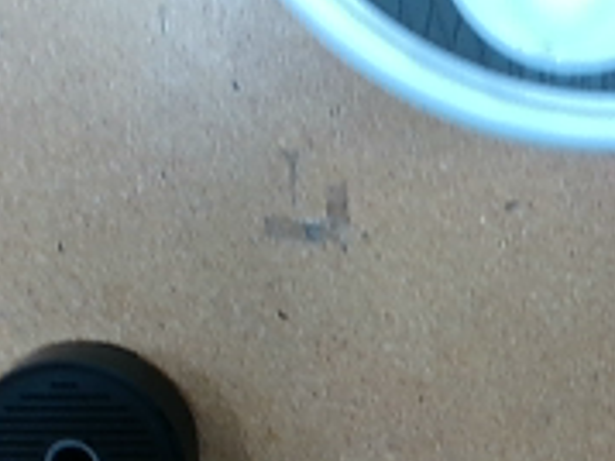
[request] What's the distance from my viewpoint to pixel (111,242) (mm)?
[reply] Approximately 563 mm.
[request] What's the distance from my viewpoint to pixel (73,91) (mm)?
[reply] Approximately 547 mm.
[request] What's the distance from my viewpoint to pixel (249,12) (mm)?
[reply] Approximately 525 mm.
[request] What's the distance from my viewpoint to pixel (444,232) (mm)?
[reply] Approximately 537 mm.
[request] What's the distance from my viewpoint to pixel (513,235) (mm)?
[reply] Approximately 532 mm.
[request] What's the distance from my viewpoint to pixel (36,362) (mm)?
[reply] Approximately 554 mm.
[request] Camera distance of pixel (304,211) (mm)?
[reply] Approximately 545 mm.
